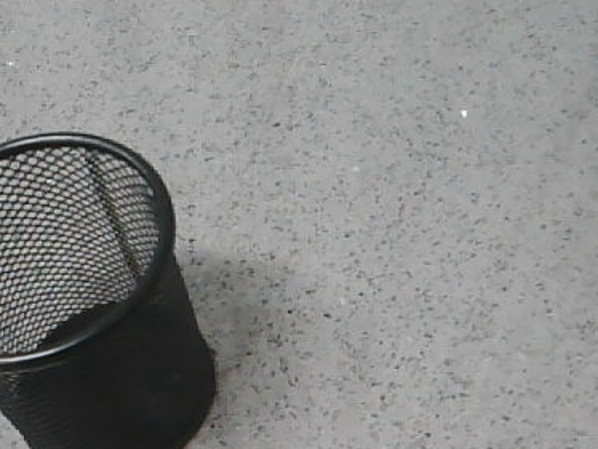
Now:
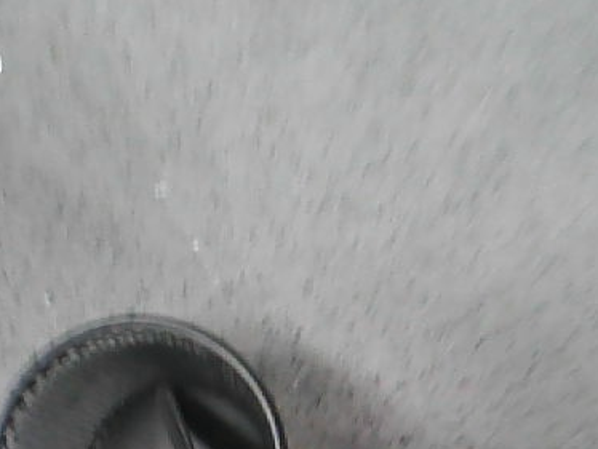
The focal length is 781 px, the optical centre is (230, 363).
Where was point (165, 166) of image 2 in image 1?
hidden
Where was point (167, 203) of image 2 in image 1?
hidden
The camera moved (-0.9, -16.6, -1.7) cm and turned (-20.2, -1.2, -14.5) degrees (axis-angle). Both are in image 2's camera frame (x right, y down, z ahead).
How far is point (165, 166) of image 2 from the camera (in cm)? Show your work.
Same point in image 1: hidden, so can't triangulate
Estimated depth ≈ 34.8 cm
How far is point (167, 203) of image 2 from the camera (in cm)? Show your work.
Same point in image 1: hidden, so can't triangulate
Estimated depth ≈ 34.5 cm
